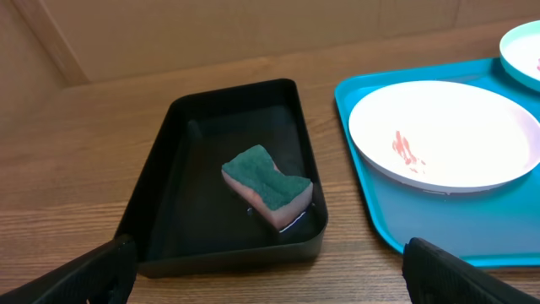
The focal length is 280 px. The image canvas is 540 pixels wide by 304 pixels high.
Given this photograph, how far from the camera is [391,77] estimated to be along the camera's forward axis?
0.412m

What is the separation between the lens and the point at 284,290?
0.223 metres

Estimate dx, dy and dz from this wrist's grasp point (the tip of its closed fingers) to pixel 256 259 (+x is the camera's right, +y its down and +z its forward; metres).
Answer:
(-0.010, 0.052, 0.125)

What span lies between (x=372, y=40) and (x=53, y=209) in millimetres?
604

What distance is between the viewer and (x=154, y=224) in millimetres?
292

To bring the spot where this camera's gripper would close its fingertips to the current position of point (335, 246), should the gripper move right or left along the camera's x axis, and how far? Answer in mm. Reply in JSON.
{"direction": "right", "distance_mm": 58}

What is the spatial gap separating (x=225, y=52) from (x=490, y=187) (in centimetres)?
51.9

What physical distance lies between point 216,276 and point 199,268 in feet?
0.069

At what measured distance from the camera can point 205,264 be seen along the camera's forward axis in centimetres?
22.3

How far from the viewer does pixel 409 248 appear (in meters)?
0.093

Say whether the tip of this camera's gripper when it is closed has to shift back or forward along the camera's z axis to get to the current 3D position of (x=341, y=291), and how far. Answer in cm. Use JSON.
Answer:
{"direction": "forward", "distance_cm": 12.0}

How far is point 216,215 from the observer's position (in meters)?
0.289

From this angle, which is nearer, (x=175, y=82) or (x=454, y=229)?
(x=454, y=229)

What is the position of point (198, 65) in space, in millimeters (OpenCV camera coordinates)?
(-162, -195, 611)

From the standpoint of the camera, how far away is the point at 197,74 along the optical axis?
0.576 meters

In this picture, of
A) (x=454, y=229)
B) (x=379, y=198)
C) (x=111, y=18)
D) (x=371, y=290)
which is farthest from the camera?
(x=111, y=18)

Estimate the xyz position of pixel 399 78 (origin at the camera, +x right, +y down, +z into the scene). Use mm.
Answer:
(194, -112, 412)

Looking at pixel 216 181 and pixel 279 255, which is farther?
pixel 216 181

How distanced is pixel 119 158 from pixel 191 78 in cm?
24.0

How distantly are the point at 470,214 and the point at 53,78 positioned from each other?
82.5cm

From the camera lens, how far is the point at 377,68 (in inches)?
18.29

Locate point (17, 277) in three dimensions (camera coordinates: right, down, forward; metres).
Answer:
(-0.257, 0.126, 0.276)

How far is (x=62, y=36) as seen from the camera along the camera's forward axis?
58.2cm

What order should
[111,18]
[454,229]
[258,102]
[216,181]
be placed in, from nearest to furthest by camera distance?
[454,229] < [216,181] < [258,102] < [111,18]

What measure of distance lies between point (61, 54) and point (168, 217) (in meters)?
0.557

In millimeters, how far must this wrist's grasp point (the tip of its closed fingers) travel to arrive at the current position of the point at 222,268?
159

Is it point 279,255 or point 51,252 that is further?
point 51,252
